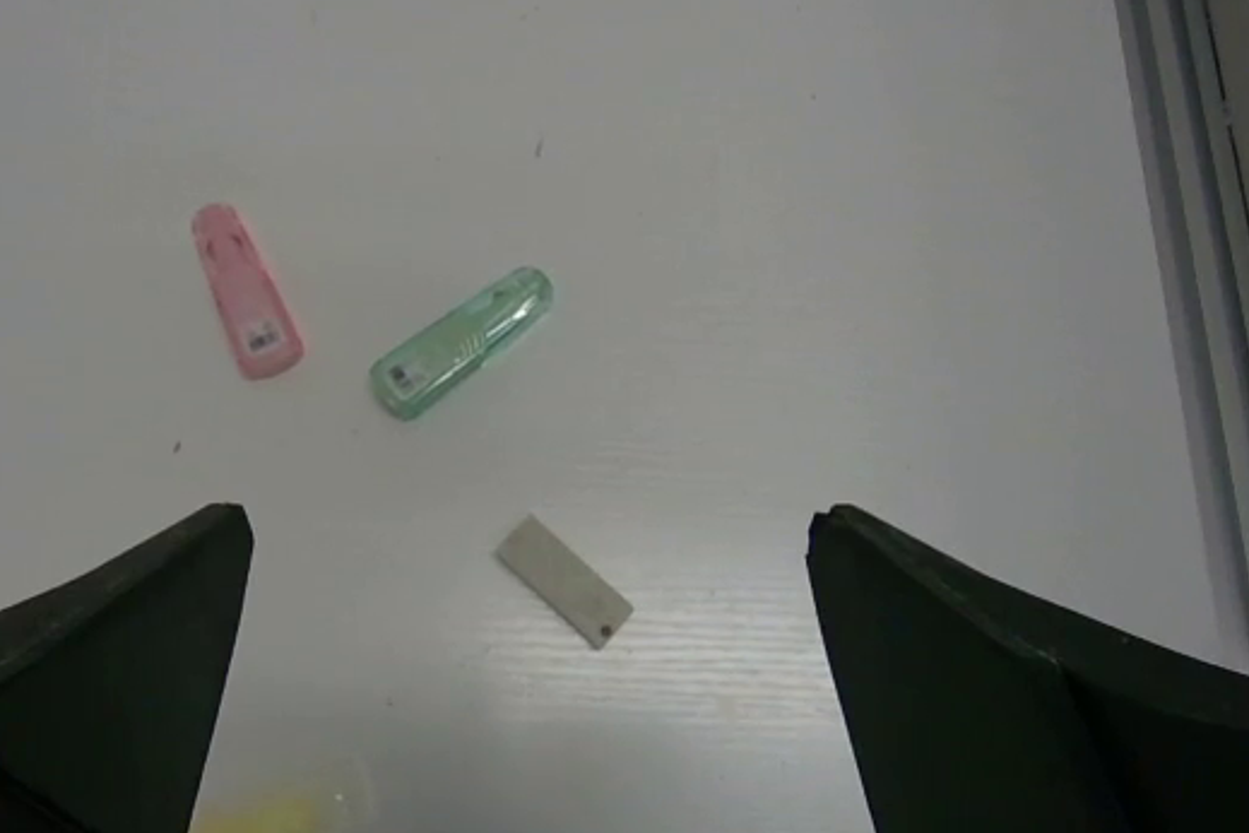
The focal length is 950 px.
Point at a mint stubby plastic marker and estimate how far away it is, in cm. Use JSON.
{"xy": [463, 343], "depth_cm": 38.8}
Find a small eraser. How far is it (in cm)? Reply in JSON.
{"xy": [564, 583], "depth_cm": 35.9}
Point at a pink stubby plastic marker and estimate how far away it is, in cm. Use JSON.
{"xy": [246, 287], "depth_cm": 40.0}
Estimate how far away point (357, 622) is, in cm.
36.1
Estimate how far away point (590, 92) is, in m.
0.433
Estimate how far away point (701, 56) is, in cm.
43.7
